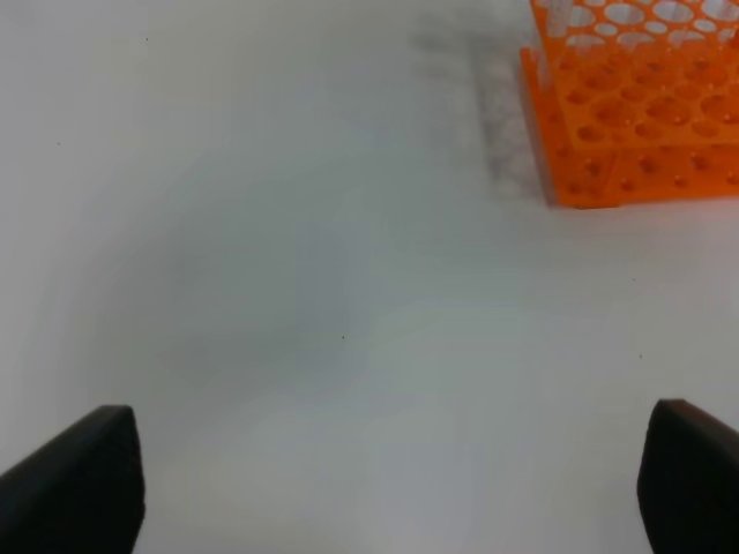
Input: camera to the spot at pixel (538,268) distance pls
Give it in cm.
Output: 45.6
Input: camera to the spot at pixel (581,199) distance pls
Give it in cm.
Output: 48.2
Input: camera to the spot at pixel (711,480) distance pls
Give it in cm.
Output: 10.1
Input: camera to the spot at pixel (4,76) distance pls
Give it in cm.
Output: 56.4
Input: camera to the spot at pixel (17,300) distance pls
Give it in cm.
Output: 43.8
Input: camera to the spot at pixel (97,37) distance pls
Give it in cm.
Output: 59.5
